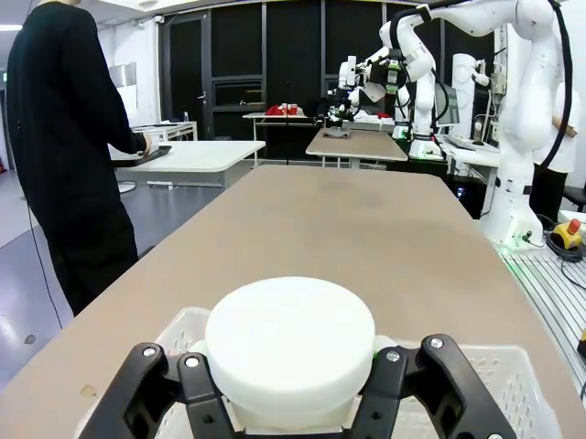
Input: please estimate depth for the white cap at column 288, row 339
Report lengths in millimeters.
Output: 91 mm
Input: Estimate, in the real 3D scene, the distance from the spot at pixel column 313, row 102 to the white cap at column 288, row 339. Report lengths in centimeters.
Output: 448.0 cm
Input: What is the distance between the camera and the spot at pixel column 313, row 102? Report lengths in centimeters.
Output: 423.4 cm
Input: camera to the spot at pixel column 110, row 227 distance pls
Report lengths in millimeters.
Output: 922 mm
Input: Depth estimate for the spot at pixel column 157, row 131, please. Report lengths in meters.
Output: 3.526 m
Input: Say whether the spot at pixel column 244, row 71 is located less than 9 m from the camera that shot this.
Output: Yes
